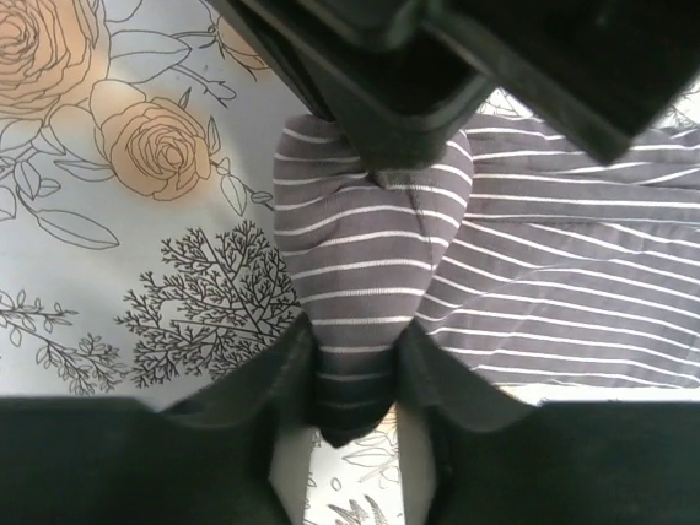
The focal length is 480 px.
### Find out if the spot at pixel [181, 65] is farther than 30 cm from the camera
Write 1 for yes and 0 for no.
0

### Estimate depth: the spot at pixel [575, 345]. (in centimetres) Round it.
17 cm

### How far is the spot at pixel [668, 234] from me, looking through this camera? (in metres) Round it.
0.17 m

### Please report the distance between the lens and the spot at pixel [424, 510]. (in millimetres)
69 mm

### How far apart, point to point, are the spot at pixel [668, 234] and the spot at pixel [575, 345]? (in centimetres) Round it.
5 cm

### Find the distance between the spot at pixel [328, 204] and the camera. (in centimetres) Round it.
12 cm

